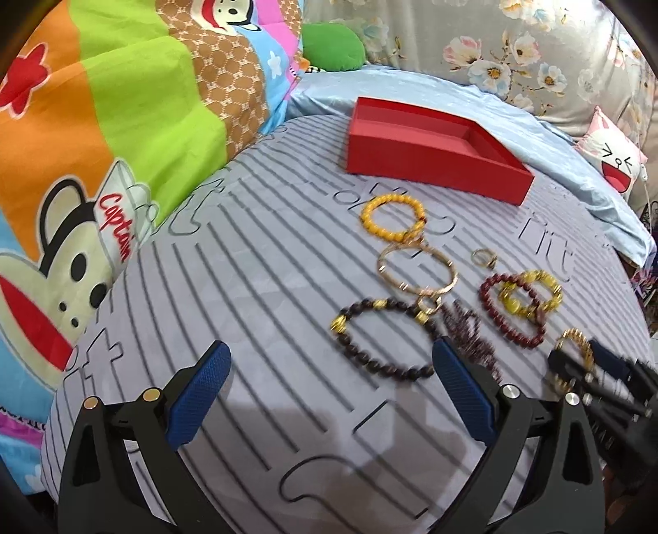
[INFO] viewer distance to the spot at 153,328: 14.2cm
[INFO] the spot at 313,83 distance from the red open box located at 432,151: 47.9cm
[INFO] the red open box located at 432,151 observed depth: 23.8cm
